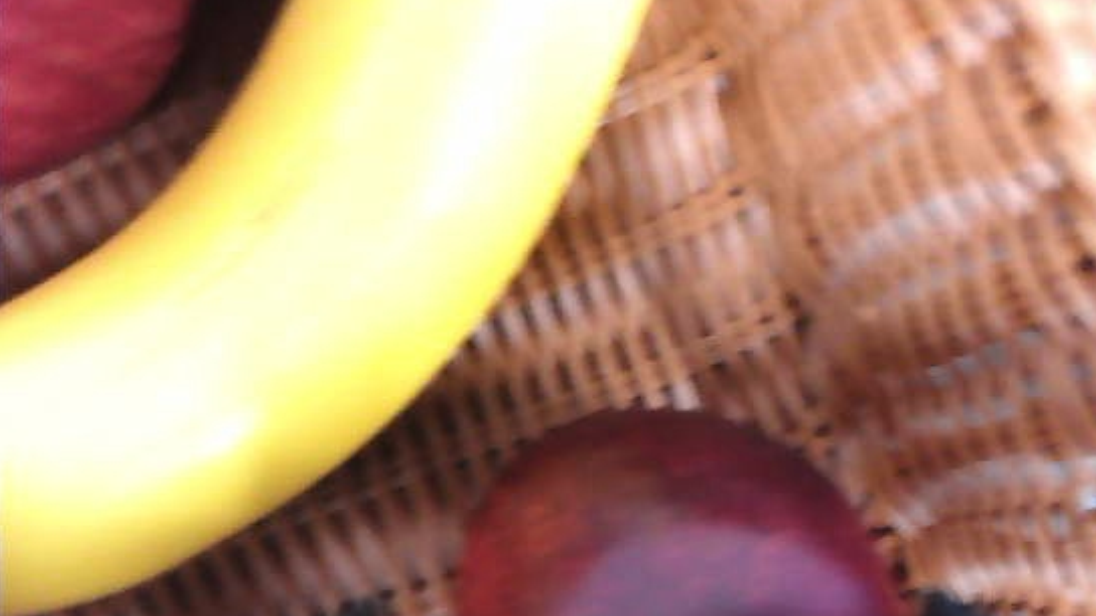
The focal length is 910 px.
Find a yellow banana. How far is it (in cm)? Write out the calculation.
Location: (319, 256)
Endpoints: (199, 150), (449, 357)
Span in pixels = sqrt((449 - 199)^2 + (357 - 150)^2) = 325 px
Actual span ≈ 4.2 cm
Distance from the camera = focal length * actual span / span in pixels = 910 * 4.2 / 325 = 11.8 cm
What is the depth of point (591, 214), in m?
0.158
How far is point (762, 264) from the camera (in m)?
0.160
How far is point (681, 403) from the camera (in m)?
0.160
